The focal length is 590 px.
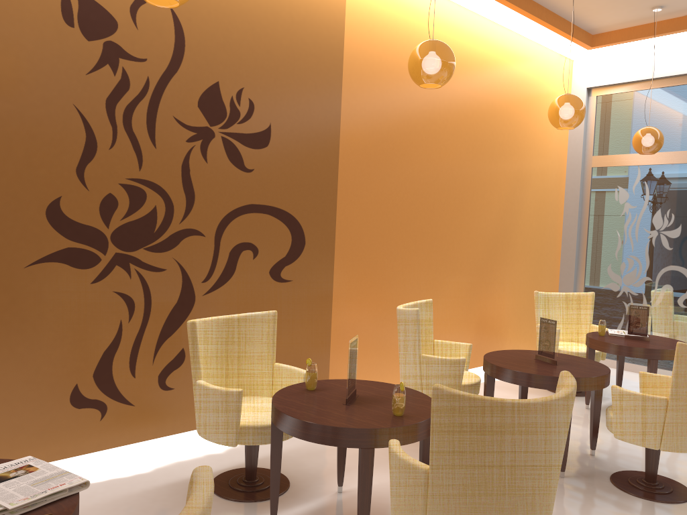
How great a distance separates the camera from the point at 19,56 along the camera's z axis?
332 cm

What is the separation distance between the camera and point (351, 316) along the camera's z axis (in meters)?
5.23

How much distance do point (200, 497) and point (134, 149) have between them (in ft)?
9.80

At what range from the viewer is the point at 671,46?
22.4 ft

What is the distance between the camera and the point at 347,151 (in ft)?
16.6

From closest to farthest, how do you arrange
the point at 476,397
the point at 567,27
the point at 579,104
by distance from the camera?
the point at 476,397, the point at 579,104, the point at 567,27

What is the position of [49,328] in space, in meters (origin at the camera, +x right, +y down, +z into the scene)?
(-1.74, 0.42, 3.52)

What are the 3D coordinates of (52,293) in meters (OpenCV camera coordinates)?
(-1.72, 0.21, 3.52)

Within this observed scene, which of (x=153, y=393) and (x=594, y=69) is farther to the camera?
(x=594, y=69)

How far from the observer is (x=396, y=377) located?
5.70m

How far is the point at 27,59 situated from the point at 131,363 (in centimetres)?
192

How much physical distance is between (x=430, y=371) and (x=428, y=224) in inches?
75.1

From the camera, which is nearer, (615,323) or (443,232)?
(443,232)

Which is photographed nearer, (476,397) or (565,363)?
(476,397)

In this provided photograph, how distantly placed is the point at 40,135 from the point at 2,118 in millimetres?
208

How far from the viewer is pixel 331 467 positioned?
12.9 feet

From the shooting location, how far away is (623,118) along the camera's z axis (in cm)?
730

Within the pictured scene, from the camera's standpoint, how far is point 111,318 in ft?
12.4

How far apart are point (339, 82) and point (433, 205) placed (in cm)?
163

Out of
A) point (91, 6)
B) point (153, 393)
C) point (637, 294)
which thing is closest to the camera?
point (91, 6)

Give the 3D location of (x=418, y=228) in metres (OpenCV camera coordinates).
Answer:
(0.73, -0.28, 5.78)

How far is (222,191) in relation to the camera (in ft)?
14.0

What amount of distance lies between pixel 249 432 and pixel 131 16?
8.69 feet
